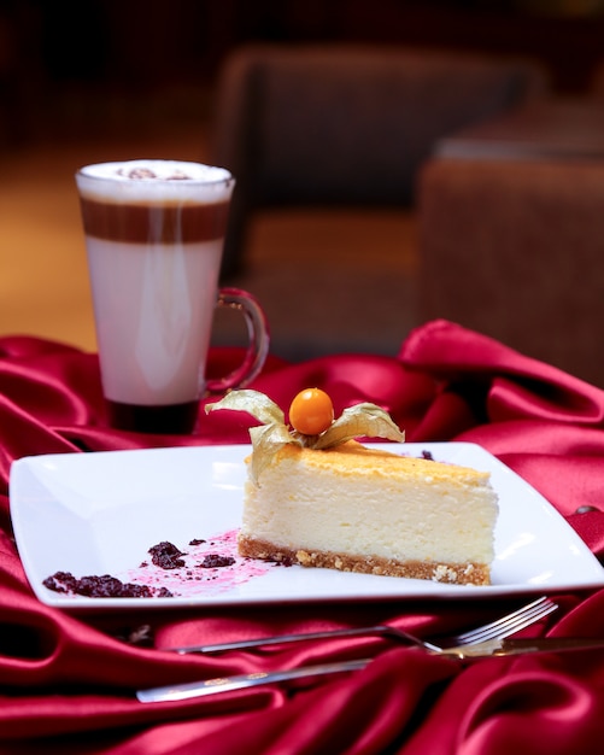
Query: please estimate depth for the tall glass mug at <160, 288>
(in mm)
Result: Approximately 957 mm
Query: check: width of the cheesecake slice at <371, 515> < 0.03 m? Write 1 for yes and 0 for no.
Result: 0
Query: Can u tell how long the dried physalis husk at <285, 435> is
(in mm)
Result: Approximately 87 mm
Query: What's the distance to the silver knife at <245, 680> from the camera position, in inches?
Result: Approximately 27.3 in
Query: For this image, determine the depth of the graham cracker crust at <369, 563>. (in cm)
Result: Approximately 79.1 cm
